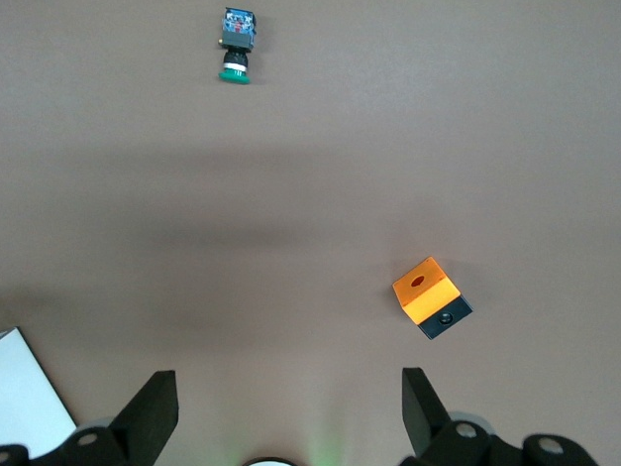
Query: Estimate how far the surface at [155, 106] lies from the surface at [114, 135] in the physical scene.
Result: about 2.8 inches
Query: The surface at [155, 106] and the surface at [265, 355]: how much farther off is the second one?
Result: about 4.6 inches
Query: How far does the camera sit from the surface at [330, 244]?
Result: about 22.1 inches
